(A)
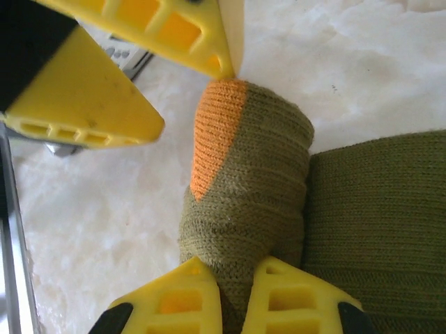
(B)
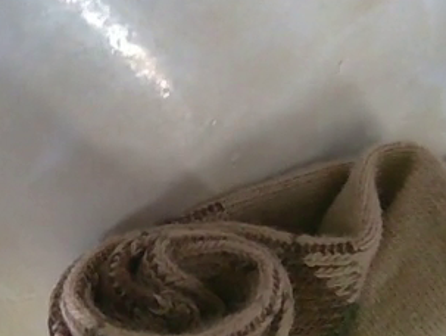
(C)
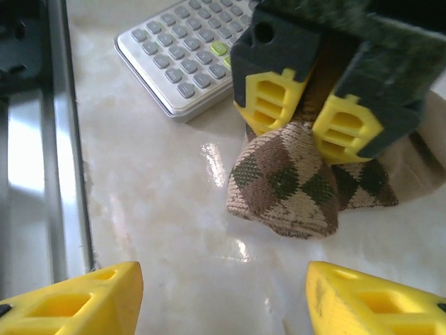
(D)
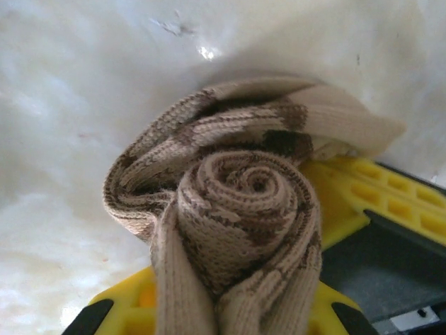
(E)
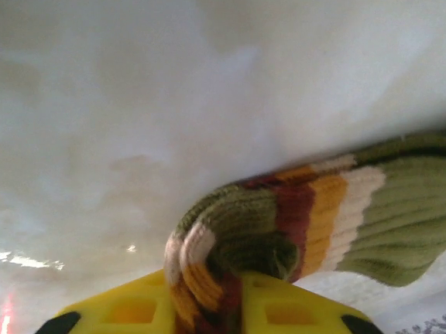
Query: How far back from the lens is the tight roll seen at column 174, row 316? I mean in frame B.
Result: 8.4 cm
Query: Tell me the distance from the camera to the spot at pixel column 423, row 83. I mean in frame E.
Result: 6.8 cm
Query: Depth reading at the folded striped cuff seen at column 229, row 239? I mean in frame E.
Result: 7.8 cm
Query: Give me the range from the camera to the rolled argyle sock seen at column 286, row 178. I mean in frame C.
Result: 10.7 cm
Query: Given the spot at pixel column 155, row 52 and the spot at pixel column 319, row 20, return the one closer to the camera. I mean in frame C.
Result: the spot at pixel column 319, row 20
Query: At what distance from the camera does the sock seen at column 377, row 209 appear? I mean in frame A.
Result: 9.7 cm
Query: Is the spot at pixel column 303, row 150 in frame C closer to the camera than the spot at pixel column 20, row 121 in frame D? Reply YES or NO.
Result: NO
